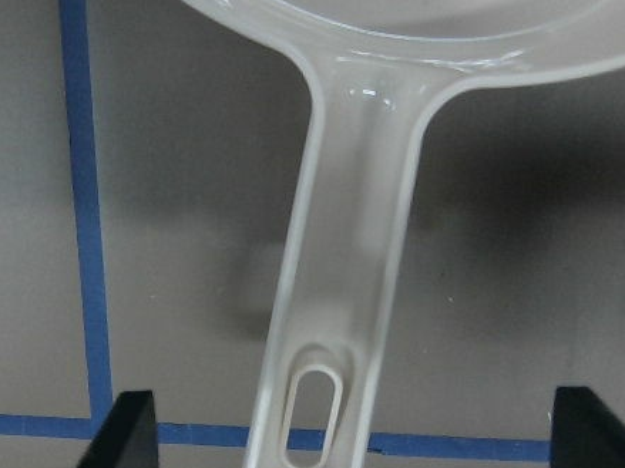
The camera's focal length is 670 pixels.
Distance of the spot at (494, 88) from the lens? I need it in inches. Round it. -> 9
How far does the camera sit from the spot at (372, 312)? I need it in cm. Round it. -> 18
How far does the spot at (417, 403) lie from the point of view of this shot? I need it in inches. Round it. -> 11
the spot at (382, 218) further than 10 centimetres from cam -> yes
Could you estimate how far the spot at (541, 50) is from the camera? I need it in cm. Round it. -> 23
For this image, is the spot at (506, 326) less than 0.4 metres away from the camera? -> yes
